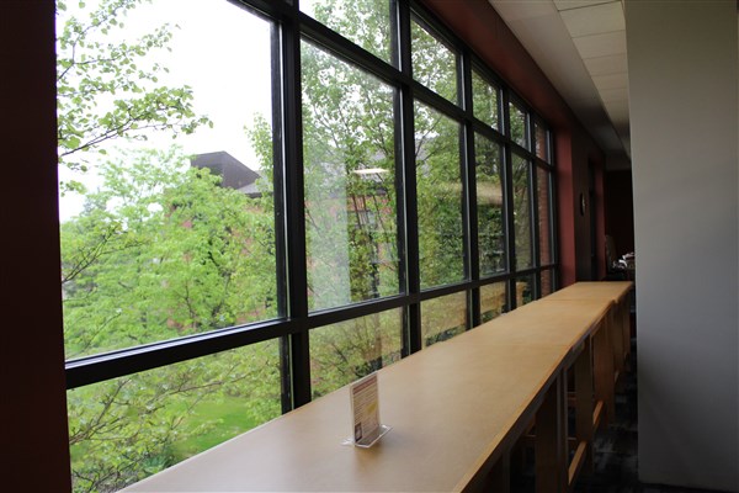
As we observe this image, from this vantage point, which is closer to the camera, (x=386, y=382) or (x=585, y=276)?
(x=386, y=382)

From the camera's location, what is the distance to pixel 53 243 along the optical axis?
1374mm

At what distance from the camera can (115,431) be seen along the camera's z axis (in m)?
1.83

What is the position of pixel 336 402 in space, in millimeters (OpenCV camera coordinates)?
(-92, 440, 1720)

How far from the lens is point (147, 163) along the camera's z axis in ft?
6.56

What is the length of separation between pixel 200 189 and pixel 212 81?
1.38 feet

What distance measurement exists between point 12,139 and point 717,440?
10.2ft

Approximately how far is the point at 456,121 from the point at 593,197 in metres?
9.52

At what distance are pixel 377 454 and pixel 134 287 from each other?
3.42 feet

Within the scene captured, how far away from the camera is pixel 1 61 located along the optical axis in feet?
4.19

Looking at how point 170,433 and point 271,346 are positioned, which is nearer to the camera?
point 170,433

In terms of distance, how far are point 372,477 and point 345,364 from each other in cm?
196

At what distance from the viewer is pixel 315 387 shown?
2.84 meters

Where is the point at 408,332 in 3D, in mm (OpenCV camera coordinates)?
(247, 544, 3869)

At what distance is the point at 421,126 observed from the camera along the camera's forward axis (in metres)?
4.21

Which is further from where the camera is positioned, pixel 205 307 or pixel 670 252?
pixel 670 252

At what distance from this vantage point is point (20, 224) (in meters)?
1.30

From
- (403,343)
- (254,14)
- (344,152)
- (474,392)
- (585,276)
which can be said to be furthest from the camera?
(585,276)

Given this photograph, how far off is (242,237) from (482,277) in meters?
3.29

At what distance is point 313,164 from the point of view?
2.93m

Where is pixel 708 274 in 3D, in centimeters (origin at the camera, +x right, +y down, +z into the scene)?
(159, 13, 284)

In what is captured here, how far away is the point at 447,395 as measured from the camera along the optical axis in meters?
1.76

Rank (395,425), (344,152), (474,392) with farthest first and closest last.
1. (344,152)
2. (474,392)
3. (395,425)
